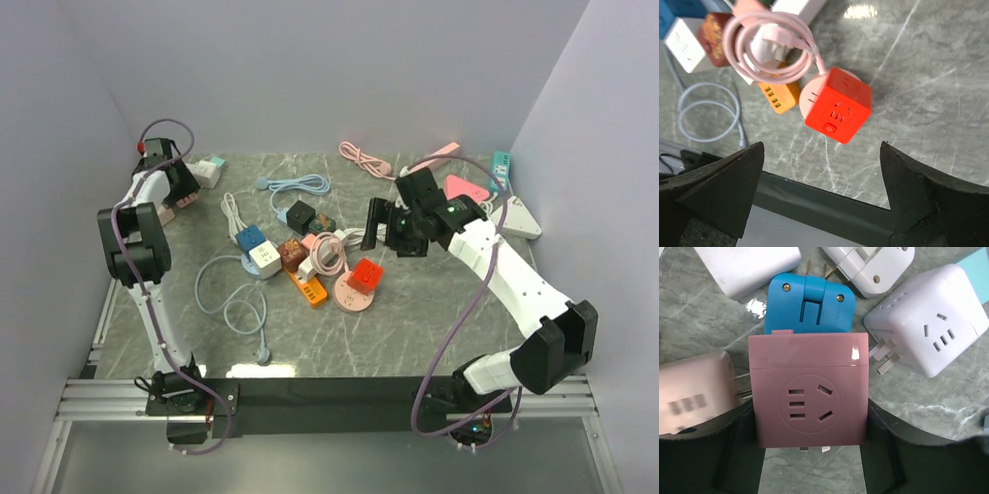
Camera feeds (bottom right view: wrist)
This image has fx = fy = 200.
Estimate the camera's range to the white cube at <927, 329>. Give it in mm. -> roughly 129 millimetres
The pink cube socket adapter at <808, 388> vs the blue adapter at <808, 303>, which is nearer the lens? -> the pink cube socket adapter
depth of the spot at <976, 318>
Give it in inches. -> roughly 5.3 inches
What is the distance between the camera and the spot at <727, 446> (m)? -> roughly 0.078 metres
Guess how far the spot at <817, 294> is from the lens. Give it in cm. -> roughly 14.5 centimetres
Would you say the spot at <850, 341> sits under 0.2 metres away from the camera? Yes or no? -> yes
